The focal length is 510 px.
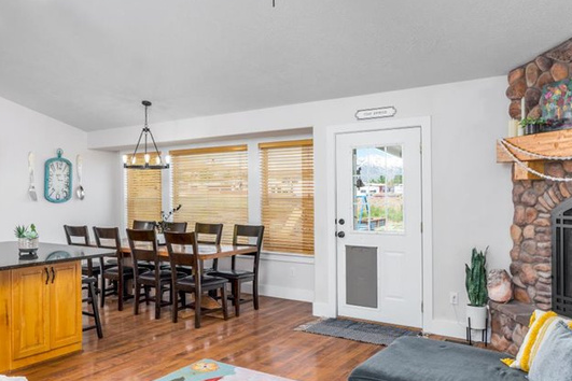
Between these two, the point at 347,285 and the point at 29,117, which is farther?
the point at 29,117

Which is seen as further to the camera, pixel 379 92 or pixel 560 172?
pixel 379 92

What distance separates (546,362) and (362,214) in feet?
10.2

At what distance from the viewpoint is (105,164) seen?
7705mm

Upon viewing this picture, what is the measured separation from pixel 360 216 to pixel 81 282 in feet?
9.36

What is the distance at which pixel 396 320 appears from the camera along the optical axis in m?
5.18

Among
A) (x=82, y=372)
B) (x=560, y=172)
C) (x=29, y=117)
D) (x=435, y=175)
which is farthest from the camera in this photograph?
(x=29, y=117)

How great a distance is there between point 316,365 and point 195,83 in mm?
3111

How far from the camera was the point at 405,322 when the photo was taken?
16.9ft

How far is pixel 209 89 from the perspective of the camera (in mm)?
5488

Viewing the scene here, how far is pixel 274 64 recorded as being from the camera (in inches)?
191

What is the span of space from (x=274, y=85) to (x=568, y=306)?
10.4ft

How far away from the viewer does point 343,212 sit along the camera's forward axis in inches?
215

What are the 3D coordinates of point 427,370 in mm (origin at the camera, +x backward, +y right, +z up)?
(-2473, 644, -852)

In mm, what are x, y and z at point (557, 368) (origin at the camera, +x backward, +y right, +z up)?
(-2261, 1102, -744)

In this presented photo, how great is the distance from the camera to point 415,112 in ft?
16.6

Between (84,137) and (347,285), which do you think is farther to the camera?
(84,137)

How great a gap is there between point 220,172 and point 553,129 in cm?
402

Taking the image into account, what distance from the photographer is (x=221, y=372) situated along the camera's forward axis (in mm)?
3681

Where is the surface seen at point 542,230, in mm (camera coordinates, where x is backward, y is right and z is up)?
(-4338, 1983, -329)

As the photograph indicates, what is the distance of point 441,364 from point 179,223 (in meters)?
4.82

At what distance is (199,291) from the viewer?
200 inches

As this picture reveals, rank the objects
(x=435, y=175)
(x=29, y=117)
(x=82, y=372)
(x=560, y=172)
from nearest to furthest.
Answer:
1. (x=82, y=372)
2. (x=560, y=172)
3. (x=435, y=175)
4. (x=29, y=117)
